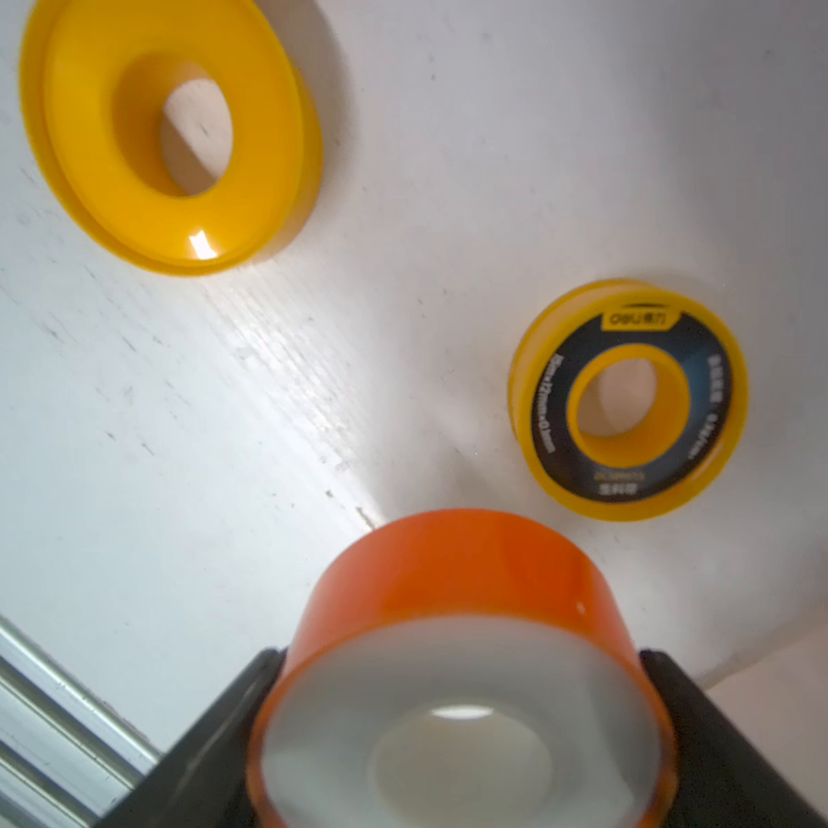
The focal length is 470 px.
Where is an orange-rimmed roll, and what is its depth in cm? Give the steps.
Position in the image: (465, 702)
Edge pixels: (283, 668), (641, 668)
Apparent size = 641 - 283 = 358 px
Real size ≈ 5.4 cm
Depth = focal length · real size / apparent size = 470 · 5.4 / 358 = 7.1 cm
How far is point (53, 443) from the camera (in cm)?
13.3
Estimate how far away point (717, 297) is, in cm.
12.1
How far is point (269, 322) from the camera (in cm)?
12.3
